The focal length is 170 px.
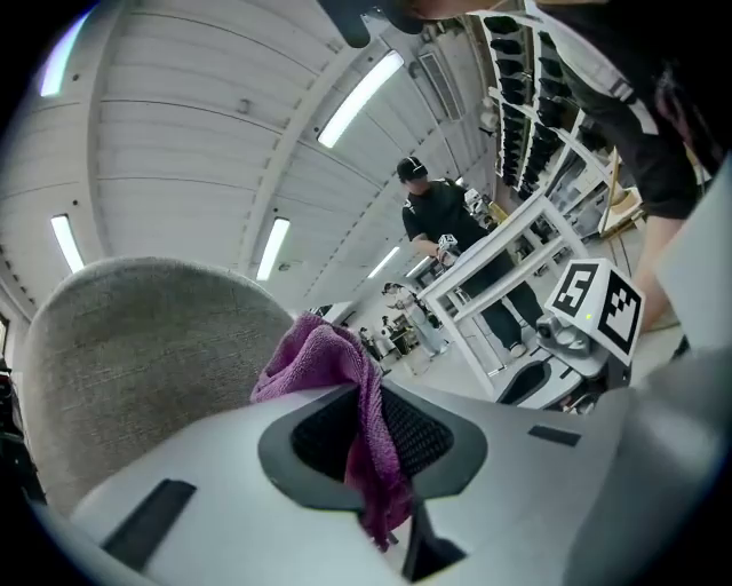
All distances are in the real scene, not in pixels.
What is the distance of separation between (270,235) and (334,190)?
47.19 inches

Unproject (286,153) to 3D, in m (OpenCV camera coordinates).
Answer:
(-0.865, -1.525, 1.472)

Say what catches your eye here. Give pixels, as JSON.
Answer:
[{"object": "cloth", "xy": [372, 418]}]

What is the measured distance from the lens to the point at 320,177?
211.3 centimetres

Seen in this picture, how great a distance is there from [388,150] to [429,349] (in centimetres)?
344.8

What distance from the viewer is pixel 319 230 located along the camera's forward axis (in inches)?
117.73

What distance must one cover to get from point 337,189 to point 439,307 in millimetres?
2481

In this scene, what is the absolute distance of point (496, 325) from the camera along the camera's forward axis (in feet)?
3.78

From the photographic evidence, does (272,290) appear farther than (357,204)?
Yes

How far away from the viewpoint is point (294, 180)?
6.308ft

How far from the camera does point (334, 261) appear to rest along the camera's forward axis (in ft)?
12.83

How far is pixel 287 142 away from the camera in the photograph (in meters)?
1.39

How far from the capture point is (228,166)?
1297 millimetres

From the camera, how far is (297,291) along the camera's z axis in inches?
165.81

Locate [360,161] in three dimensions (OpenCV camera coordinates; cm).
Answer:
(-8.1, -197.2, 220.5)

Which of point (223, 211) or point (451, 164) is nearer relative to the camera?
point (223, 211)

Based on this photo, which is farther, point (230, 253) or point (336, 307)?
point (336, 307)

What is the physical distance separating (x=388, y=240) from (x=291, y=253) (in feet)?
8.85
